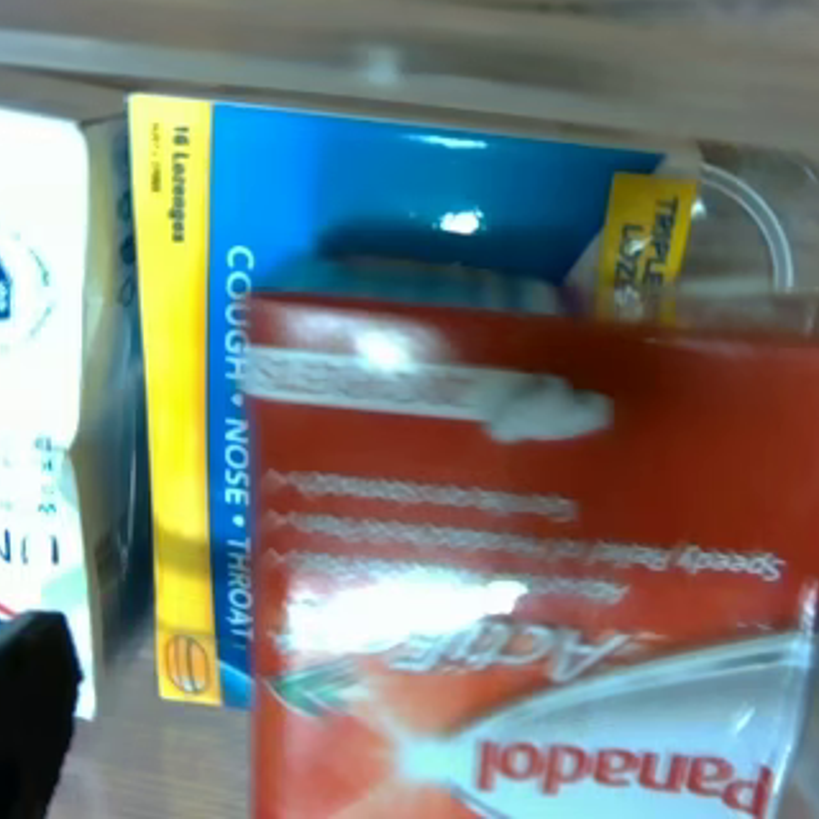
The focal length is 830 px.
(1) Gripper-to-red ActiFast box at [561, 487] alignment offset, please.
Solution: 15 millimeters to the right, 14 millimeters up
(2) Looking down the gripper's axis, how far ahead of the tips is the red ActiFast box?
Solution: 14 millimeters
